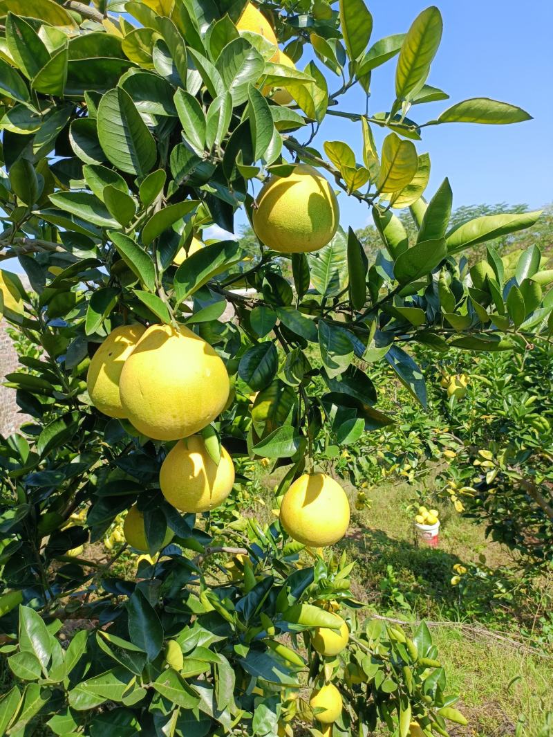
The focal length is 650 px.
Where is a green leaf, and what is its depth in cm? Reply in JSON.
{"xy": [484, 113], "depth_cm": 88.6}
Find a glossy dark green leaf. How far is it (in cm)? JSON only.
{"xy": [418, 52], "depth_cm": 85.7}
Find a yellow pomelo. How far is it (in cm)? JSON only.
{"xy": [172, 384], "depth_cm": 76.9}
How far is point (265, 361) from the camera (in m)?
1.032
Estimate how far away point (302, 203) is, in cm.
87.4
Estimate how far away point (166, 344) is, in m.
0.796
